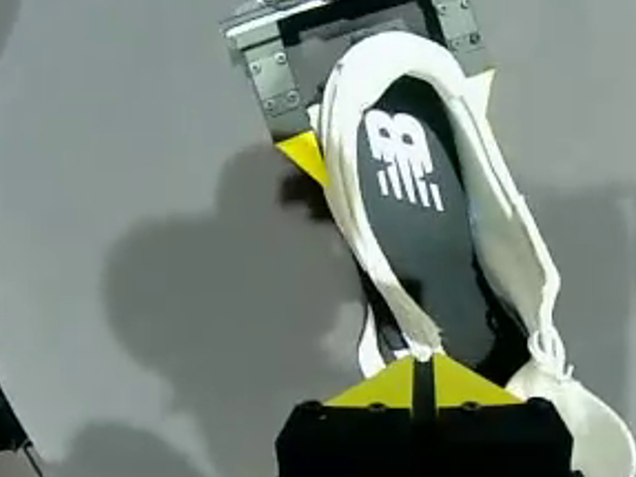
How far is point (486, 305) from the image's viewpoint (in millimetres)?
254

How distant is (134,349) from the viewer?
306mm

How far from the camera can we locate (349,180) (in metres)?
0.199

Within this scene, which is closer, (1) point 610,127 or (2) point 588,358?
(1) point 610,127

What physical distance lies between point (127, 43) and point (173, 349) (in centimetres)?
20.3

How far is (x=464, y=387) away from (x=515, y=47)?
0.820 feet

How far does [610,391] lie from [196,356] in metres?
0.306

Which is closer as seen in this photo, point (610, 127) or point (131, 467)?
point (610, 127)

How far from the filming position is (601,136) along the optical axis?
0.273 meters

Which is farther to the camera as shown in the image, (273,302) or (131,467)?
(131,467)

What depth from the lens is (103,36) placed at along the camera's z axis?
0.907ft

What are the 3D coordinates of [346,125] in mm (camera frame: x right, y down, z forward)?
(11, -46, 187)

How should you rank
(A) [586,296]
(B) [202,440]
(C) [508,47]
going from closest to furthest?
(C) [508,47] < (A) [586,296] < (B) [202,440]

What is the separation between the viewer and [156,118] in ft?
0.930

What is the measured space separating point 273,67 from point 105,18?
149mm

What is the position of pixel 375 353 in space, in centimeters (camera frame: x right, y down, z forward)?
(3.4, 7.3, 29.2)

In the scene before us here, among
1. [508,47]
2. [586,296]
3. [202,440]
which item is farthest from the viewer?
[202,440]

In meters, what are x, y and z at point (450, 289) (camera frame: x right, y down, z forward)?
(0.072, 0.029, 0.252)

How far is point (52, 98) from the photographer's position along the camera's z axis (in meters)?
0.284

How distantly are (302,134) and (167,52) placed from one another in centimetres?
12.1

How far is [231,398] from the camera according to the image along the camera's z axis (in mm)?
308

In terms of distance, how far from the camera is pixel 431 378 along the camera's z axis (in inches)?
4.06

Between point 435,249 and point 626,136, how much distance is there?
170 mm
